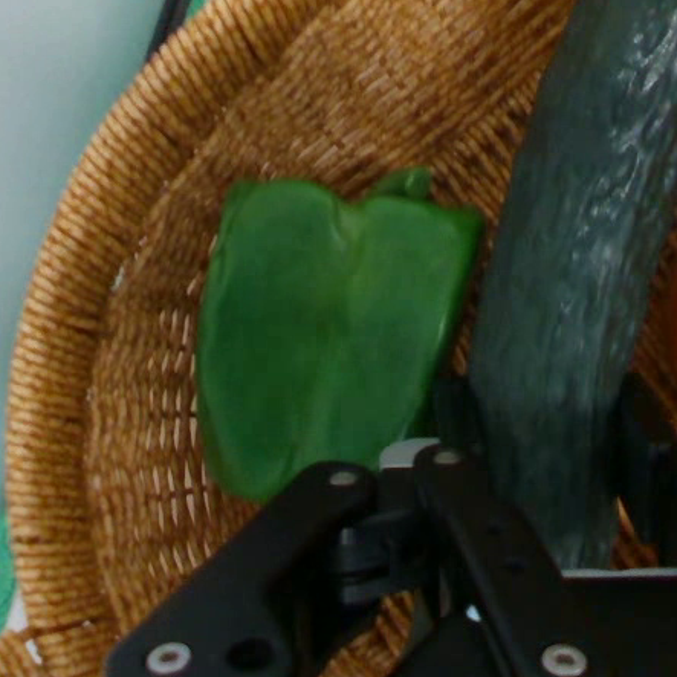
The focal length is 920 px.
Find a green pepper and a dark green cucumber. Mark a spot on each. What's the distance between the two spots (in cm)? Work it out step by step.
Green pepper: pixel (330, 312), depth ≈ 20.0 cm
Dark green cucumber: pixel (631, 86), depth ≈ 16.3 cm
Difference in the image plane ≈ 6.8 cm
Depth difference = 20.0 − 16.3 = 3.7 cm
Straight-line distance = √(difference in the image plane² + depth difference²) = √(6.8² + 3.7²) = 7.7 cm
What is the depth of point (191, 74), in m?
0.200
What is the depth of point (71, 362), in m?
0.212
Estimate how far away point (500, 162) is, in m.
0.251
